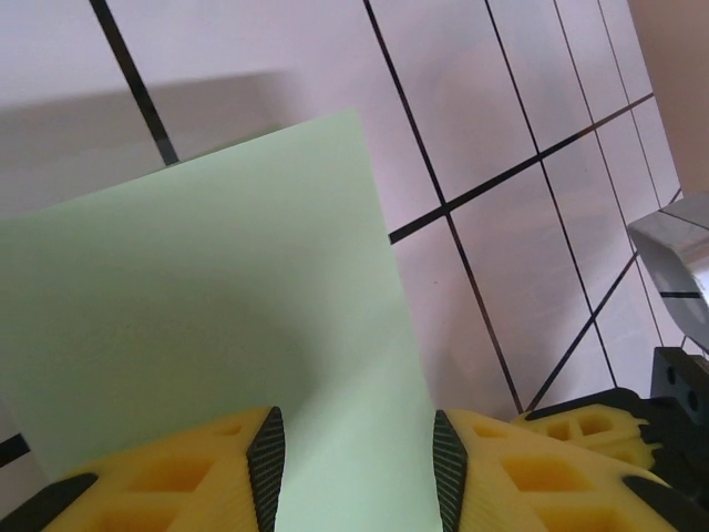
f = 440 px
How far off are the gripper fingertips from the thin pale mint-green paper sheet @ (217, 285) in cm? 4.3 cm
